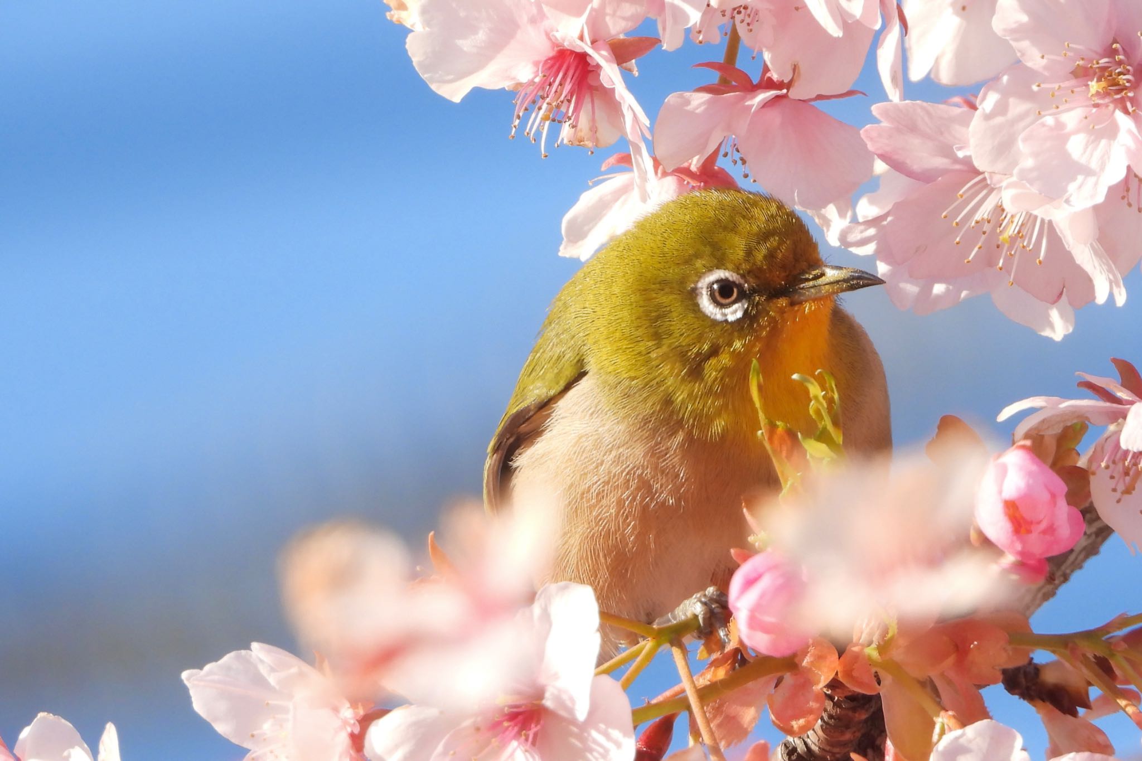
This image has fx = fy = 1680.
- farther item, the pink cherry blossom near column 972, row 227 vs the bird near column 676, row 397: The bird.
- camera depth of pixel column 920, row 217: 158mm.
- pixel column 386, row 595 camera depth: 137mm.
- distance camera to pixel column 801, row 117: 161mm.
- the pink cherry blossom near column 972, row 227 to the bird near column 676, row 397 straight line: 49mm.
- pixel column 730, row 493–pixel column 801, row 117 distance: 50mm.
